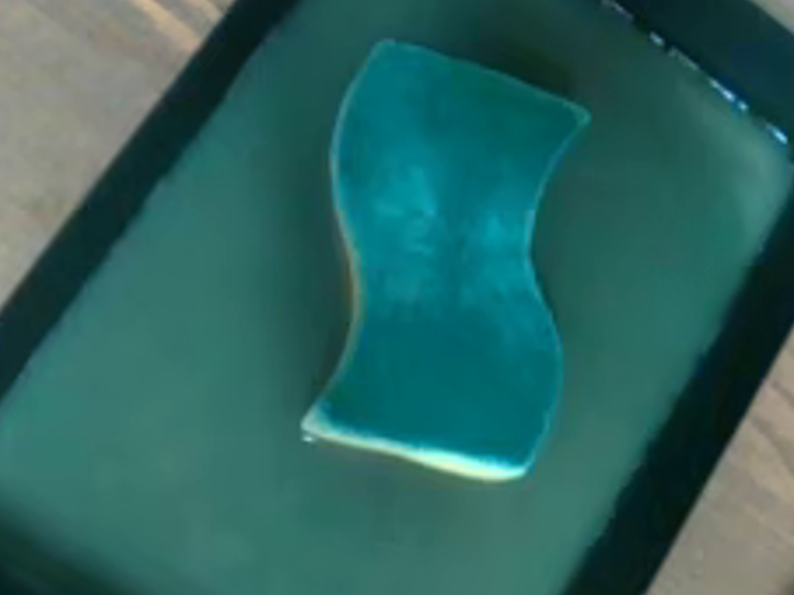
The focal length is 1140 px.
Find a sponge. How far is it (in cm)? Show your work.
Pixel: (449, 141)
Endpoints: (425, 462), (468, 65)
Span in pixels = √((468 - 425)² + (462 - 65)²) = 399 px
Physical span ≈ 11.5 cm
Depth = focal length · physical span / span in pixels = 1140 · 11.5 / 399 = 32.9 cm
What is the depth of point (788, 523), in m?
0.379
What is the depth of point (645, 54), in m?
0.377
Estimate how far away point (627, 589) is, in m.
0.338
